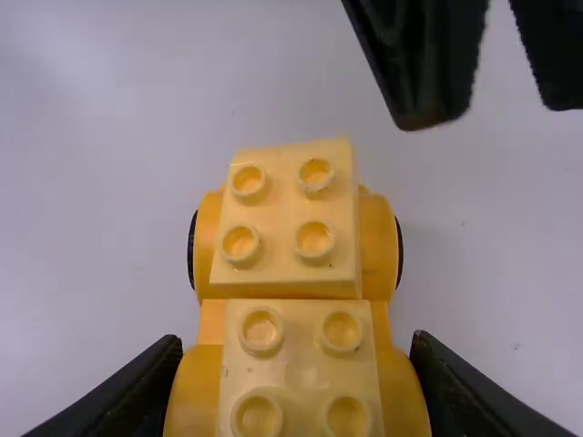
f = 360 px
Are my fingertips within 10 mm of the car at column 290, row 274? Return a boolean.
false
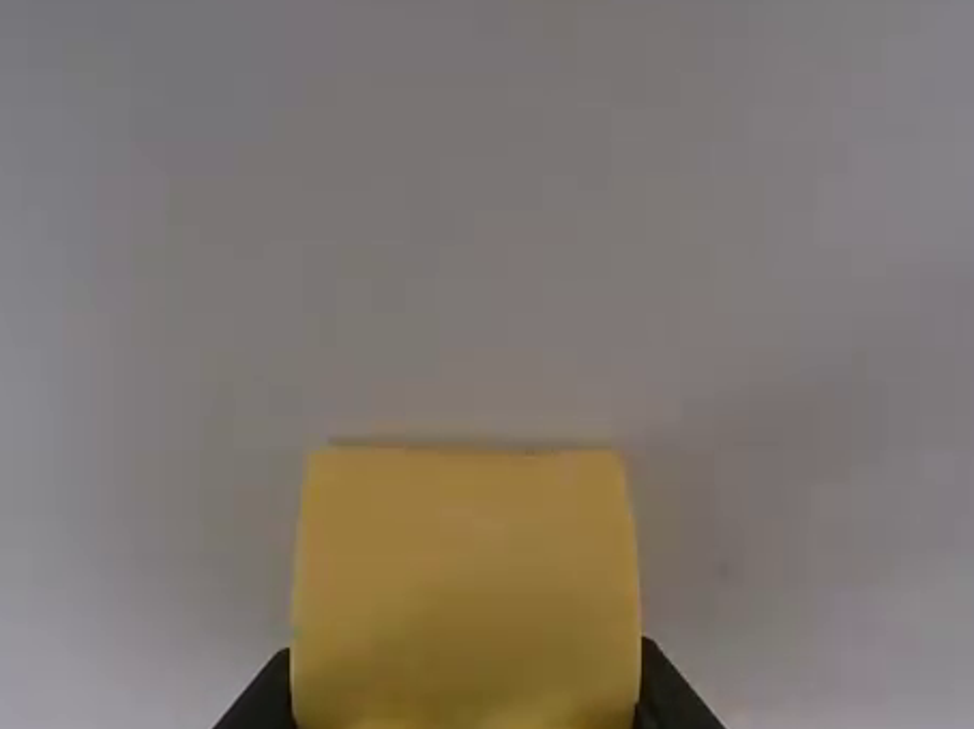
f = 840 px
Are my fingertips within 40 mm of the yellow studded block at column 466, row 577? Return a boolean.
true
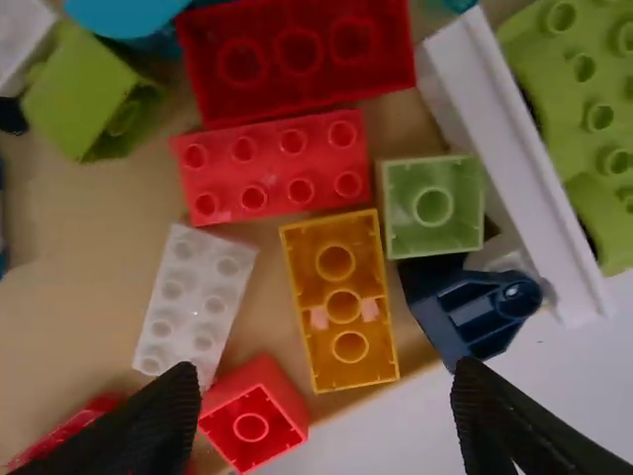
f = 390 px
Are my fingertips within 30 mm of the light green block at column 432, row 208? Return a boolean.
false
